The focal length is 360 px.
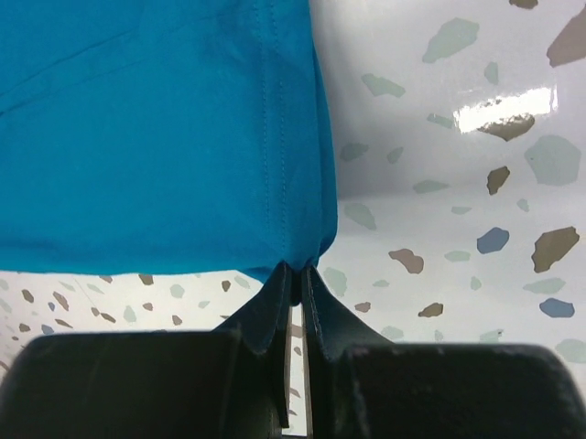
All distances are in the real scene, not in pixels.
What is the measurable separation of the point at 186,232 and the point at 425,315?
0.146 metres

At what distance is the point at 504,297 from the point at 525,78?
10.7 centimetres

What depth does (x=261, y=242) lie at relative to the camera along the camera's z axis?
198 mm

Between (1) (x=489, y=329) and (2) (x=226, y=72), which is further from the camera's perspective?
(1) (x=489, y=329)

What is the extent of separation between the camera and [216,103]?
17.0cm

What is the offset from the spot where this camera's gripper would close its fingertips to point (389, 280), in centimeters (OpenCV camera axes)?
(5.1, 1.3, 5.0)

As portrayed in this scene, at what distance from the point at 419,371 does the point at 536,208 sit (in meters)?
0.158

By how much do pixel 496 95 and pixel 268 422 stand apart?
5.59 inches

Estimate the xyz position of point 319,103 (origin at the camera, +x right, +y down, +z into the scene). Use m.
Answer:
(0.008, -0.053, 0.158)

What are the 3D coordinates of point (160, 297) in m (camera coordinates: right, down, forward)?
(-0.103, 0.053, 0.264)

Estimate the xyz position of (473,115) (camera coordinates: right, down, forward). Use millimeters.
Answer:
(71, -45, 146)

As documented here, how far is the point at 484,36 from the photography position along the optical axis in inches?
5.16

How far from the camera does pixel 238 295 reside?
23.9 cm

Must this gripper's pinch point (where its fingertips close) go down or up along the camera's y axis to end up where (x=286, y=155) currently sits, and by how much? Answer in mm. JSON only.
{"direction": "up", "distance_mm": 50}

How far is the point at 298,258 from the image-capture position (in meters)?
0.147

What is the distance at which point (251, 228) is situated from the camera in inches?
7.70

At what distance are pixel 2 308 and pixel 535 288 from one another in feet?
1.431

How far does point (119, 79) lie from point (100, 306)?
19.4 centimetres

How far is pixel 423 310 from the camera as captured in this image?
0.203m

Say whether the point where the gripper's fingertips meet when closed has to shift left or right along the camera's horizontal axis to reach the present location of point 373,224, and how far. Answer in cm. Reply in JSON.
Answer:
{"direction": "right", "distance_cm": 3.9}

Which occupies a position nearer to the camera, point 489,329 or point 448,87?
point 448,87

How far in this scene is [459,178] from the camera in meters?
0.160

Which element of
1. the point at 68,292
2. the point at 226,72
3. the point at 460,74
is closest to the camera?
the point at 460,74

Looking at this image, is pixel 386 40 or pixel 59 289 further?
pixel 59 289

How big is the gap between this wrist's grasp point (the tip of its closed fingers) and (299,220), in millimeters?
22

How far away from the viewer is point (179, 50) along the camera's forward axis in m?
0.164

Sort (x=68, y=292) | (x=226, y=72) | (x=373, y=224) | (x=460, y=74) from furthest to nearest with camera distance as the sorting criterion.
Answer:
(x=68, y=292)
(x=373, y=224)
(x=226, y=72)
(x=460, y=74)
